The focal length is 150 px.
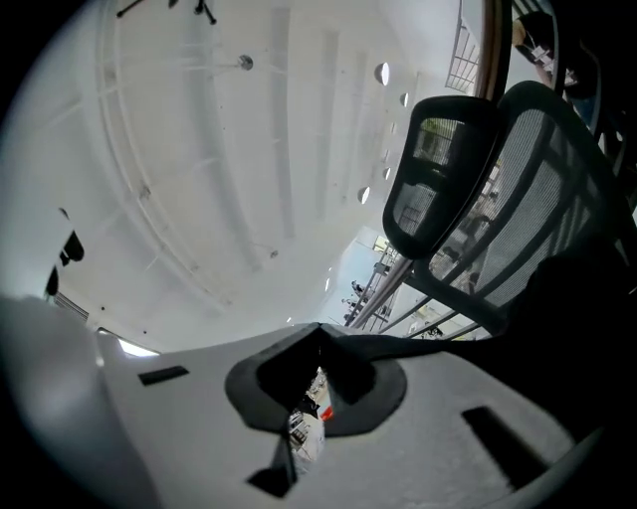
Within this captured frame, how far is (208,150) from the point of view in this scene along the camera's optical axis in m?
1.618

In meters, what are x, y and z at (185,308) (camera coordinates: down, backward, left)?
(1.043, -2.134, 2.516)

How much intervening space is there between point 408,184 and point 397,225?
10.7 centimetres

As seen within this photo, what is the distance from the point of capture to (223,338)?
317.4cm

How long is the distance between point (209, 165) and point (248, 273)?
96.53 inches

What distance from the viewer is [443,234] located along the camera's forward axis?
296 mm

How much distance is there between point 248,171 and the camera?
2362 mm

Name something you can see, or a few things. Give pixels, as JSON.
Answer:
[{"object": "black bag", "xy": [587, 329]}]

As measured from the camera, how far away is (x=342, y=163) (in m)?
4.042

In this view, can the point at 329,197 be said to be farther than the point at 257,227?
Yes

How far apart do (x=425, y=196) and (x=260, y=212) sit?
10.606 feet

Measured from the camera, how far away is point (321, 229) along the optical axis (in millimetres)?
4889

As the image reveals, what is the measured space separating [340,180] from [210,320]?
16.868ft

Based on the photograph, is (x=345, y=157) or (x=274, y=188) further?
(x=345, y=157)

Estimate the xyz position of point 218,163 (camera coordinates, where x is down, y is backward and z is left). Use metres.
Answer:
(-1.377, -1.847, 1.579)

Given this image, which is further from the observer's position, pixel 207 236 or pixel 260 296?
pixel 260 296

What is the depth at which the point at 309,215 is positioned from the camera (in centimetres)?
422.7

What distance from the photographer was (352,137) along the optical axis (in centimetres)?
364.3
